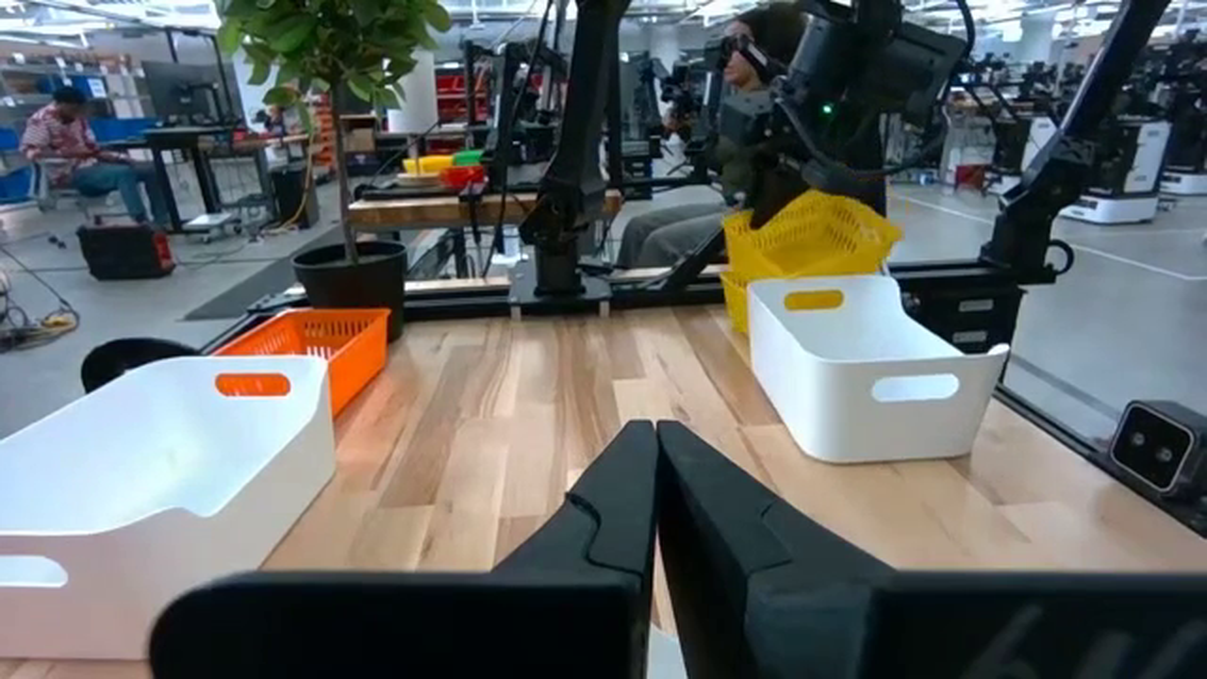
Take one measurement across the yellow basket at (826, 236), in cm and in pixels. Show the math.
Physical span ≈ 18.0 cm
Opposite edges: (723, 280), (874, 211)
Apparent span = √((874 - 723)² + (280 - 211)²) = 166 px
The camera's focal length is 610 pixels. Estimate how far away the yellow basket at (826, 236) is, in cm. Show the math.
Depth = focal length × physical span / apparent span = 610 × 18.0 / 166 = 66.1 cm
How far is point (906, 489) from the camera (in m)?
0.415
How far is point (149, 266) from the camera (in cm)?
435.1
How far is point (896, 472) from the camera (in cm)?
43.5
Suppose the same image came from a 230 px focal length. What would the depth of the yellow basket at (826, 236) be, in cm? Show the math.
Depth = focal length × physical span / apparent span = 230 × 18.0 / 166 = 24.9 cm
